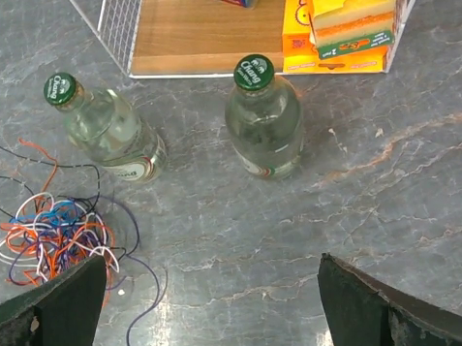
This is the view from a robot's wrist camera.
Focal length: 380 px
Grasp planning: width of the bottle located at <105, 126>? Around 2.3 in
